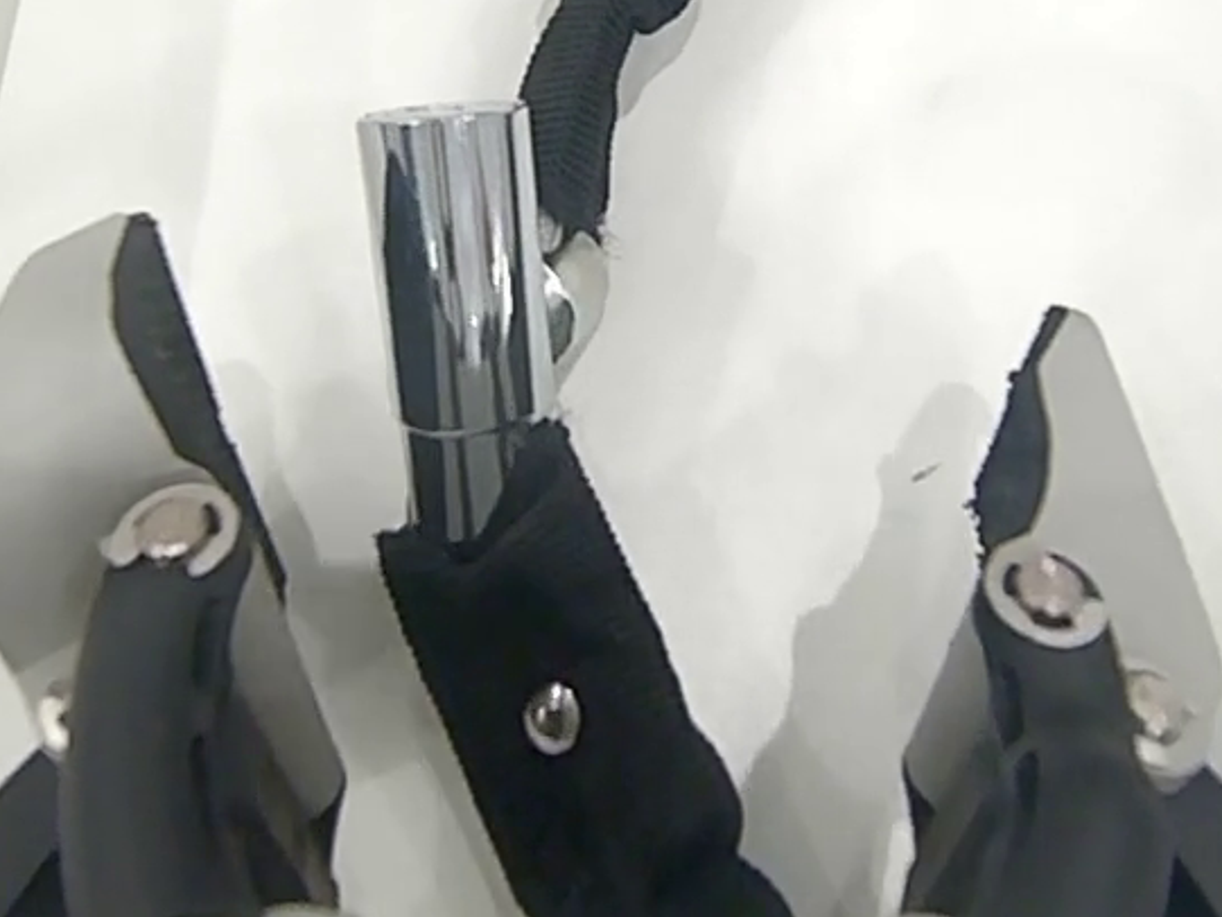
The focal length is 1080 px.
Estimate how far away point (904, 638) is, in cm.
13.7
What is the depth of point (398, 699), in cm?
13.3
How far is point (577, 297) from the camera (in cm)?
15.0
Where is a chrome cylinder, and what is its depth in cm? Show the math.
Position in the image: (450, 172)
Edges: (441, 106), (494, 511)
Size in pixels = sqrt((494 - 441)**2 + (511 - 106)**2) = 408 px
Physical size ~ 4.4 cm
Depth = focal length * physical size / size in pixels = 1080 * 4.4 / 408 = 11.6 cm
